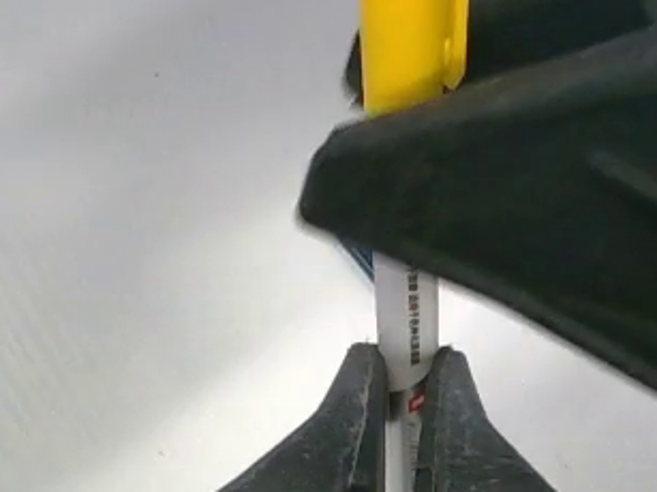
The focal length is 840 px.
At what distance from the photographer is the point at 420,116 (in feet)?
0.328

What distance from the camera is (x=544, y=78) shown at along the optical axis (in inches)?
3.78

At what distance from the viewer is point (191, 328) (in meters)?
0.307

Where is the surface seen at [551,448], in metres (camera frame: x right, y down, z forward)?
(0.096, 0.088, 0.350)

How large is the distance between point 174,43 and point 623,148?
10.89 inches

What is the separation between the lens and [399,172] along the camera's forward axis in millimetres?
102

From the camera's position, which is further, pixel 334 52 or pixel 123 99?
pixel 334 52

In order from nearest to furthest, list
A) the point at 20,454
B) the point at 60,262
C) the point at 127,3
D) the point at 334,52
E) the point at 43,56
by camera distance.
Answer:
the point at 20,454, the point at 60,262, the point at 43,56, the point at 127,3, the point at 334,52

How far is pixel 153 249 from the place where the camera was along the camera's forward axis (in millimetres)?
312

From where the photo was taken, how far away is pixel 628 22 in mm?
120

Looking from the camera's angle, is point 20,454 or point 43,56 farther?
point 43,56

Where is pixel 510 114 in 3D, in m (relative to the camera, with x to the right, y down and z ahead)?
(0.021, -0.015, 0.096)

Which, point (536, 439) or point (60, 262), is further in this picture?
point (536, 439)

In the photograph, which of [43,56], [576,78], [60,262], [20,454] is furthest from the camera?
[43,56]

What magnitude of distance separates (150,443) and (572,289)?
0.215 m

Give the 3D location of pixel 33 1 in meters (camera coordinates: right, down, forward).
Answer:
(-0.107, -0.090, 0.327)

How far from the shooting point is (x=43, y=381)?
0.282m

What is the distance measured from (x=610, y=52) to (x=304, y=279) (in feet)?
0.799

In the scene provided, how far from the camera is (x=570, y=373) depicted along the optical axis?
1.206 ft

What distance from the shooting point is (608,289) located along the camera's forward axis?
10.0 centimetres

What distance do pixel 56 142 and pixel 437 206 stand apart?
238mm

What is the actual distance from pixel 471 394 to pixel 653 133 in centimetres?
4.9
